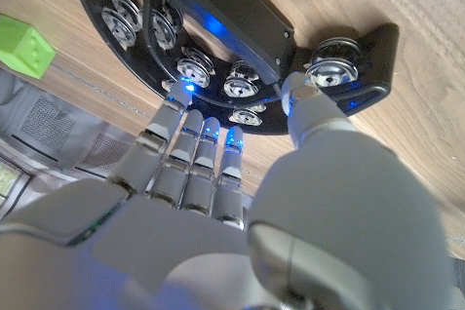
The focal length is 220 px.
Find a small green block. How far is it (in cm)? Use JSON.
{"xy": [12, 40], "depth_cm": 31.5}
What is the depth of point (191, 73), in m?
0.224
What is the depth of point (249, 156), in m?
0.486
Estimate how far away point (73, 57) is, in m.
0.366
